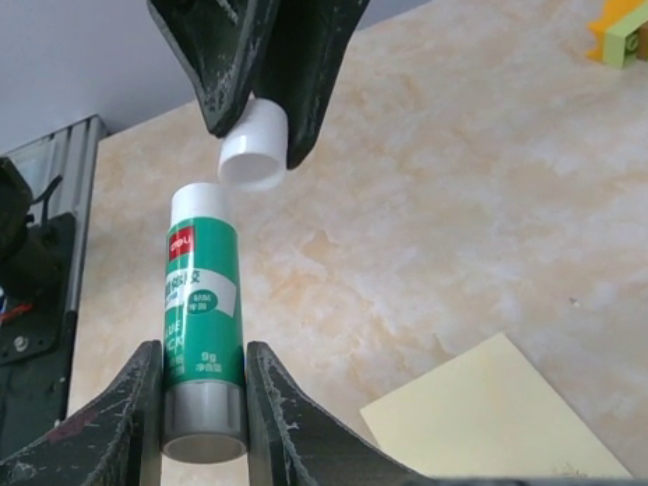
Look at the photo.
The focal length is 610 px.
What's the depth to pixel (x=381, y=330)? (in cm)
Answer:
45.8 cm
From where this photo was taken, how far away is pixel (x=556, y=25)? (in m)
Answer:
0.648 m
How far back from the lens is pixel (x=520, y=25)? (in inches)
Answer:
26.2 in
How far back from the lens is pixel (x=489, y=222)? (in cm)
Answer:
50.0 cm
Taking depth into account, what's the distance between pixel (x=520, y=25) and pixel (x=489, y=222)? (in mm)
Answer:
273 mm
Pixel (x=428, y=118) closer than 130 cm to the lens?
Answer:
yes
